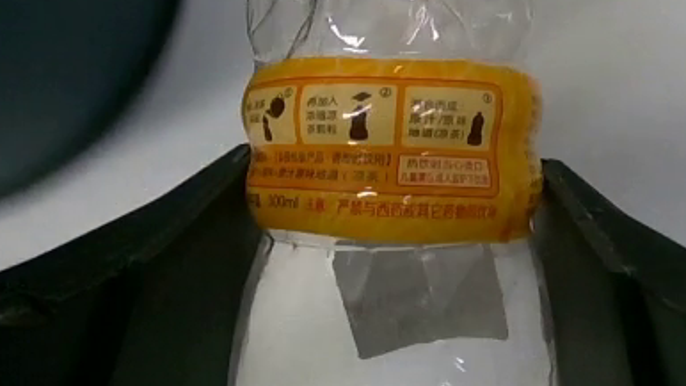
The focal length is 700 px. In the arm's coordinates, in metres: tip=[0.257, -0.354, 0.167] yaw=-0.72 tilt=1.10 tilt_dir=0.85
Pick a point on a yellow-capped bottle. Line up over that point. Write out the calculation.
Yellow-capped bottle: at (395, 176)
Spot straight below the gripper: (400, 171)
Gap right in the picture ≈ 0.000 m
Gap up in the picture ≈ -0.005 m
Picture right, in the arm's axes = (cos(yaw), sin(yaw)) = (cos(-0.72), sin(-0.72)) = (0.752, -0.659)
Picture up, in the arm's axes = (-sin(yaw), cos(yaw)) = (0.659, 0.752)
Move = gap right × picture right + gap up × picture up = 0.000 × (0.752, -0.659) + (-0.005) × (0.659, 0.752) = (-0.003, -0.004) m
New position = tip + move = (0.257, -0.354) + (-0.003, -0.004) = (0.254, -0.358) m
Distance to move = √((-0.003)² + (-0.004)²) = 0.005 m
Already lined up (within 0.02 m)? 0.005 < 0.02, so yes
